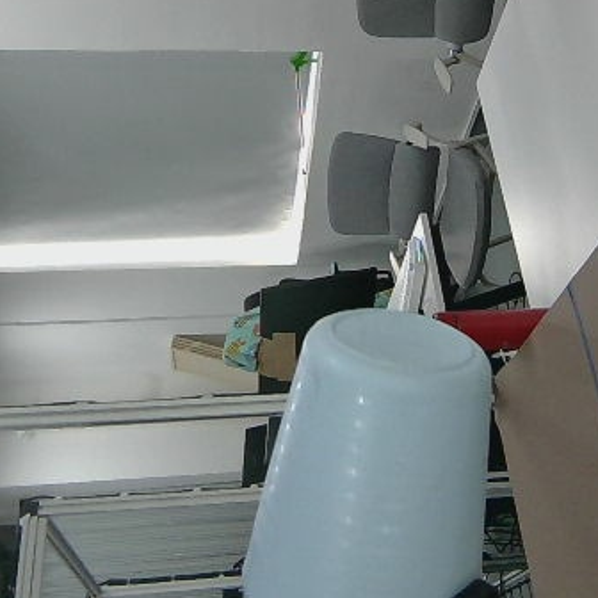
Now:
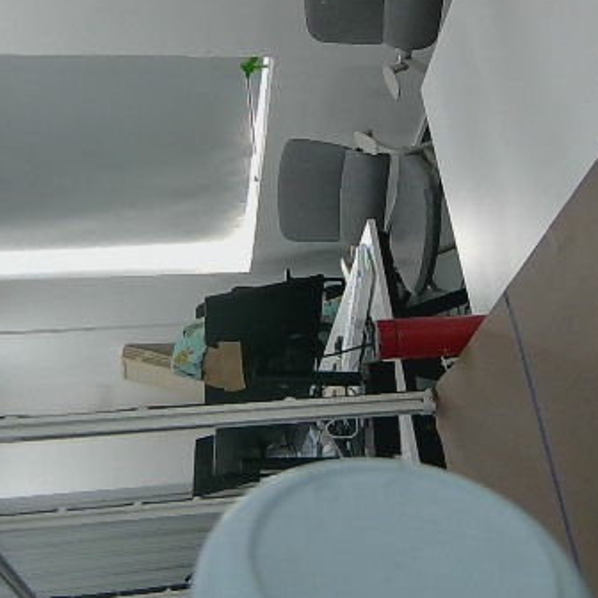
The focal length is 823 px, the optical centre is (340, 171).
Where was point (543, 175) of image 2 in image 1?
out of view
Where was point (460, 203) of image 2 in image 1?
[517, 198]
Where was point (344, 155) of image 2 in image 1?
[394, 149]
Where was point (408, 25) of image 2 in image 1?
[459, 19]
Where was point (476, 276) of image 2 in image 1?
[534, 270]
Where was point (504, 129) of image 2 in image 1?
[565, 123]
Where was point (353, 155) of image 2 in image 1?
[403, 149]
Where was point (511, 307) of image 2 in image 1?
[575, 300]
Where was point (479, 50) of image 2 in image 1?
[539, 45]
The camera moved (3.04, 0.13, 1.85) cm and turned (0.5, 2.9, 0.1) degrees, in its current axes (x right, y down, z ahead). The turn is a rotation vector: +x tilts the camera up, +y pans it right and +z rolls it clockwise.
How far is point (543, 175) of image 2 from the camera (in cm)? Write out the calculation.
Match in image 1: out of view, so can't triangulate
Estimated depth ≈ 123.2 cm
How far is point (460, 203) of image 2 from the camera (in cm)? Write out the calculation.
Match in image 1: (517, 198)
Lens distortion: small
With the camera's turn undone = (517, 198) rotated by (-0.5, -2.9, -0.1) degrees = (474, 205)
Disparity in x = 474 - 460 = 14 px
Pixels from centre = 474 - 340 = 134 px
Depth = (focal length * move right - pixels from centre * move ahead) / disparity = (823 * 3.04 - 134 * 1.85) / 14 = (2501.92 - 247.9) / 14 = 2254.02 / 14 = 161.0 cm
